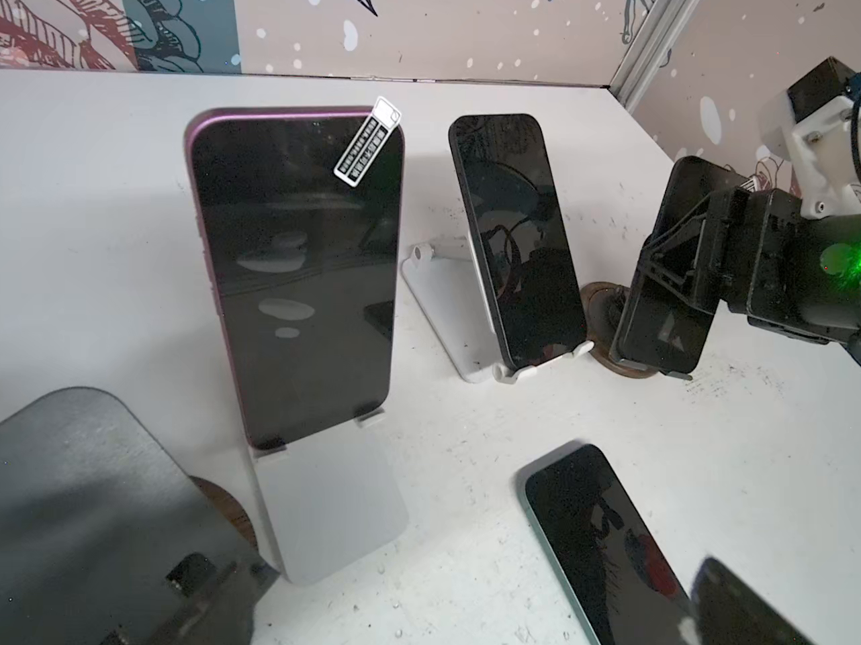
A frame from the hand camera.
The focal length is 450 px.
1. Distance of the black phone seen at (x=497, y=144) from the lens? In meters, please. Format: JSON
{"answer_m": 0.278}
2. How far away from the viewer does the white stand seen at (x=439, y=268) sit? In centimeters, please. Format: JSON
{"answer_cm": 36.8}
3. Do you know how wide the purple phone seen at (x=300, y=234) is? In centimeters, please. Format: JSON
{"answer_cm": 7.1}
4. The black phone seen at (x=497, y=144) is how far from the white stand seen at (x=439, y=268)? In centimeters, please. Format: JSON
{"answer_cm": 11.6}
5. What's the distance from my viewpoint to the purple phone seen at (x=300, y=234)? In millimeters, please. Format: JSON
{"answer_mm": 165}
